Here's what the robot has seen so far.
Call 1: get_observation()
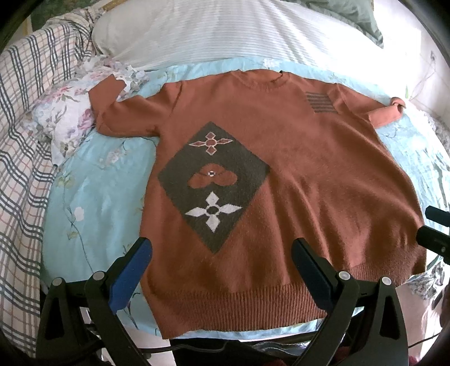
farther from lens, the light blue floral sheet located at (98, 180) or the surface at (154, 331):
the light blue floral sheet located at (98, 180)
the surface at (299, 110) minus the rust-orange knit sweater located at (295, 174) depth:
9 cm
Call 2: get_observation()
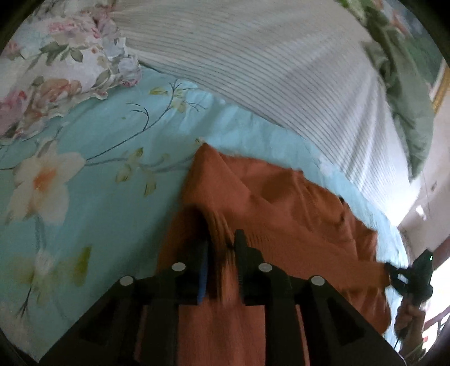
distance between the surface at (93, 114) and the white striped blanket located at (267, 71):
30 cm
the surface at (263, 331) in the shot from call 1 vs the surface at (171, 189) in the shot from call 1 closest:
the surface at (263, 331) in the shot from call 1
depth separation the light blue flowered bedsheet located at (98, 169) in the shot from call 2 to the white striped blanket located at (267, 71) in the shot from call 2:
12 cm
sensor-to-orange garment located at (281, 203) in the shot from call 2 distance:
21 cm
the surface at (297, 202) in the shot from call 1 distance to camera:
23 cm
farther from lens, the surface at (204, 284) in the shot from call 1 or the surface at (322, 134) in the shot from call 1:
the surface at (322, 134) in the shot from call 1
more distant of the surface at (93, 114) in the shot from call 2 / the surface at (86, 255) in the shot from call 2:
the surface at (93, 114) in the shot from call 2
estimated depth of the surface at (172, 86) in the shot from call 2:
26 cm
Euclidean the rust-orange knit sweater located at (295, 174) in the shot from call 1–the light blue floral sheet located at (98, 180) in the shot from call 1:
40 cm
